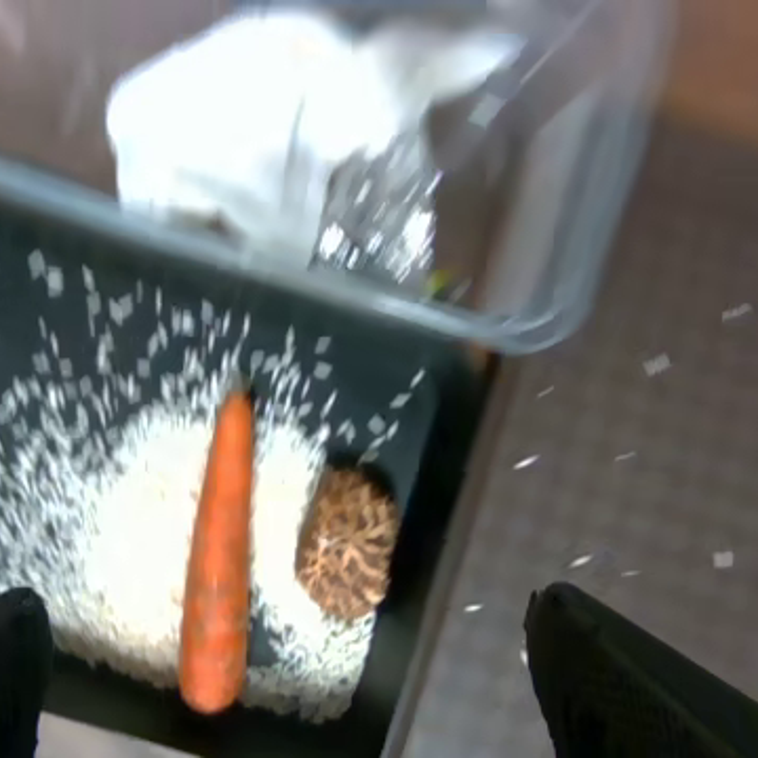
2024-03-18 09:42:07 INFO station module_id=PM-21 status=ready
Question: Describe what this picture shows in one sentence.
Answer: A blurry view from above shows a carrot and a rough brown lump lying on white grains in a dark tray, next to a clear container holding something white and something shiny.

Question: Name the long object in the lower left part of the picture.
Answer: It is an orange carrot.

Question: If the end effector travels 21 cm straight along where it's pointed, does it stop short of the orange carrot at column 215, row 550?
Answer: no

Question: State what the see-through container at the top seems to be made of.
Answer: Clear plastic

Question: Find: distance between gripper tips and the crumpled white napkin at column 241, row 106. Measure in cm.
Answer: 24

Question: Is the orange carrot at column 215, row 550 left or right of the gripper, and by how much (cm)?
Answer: left: 3

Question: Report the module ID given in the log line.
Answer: The module ID is PM-21.

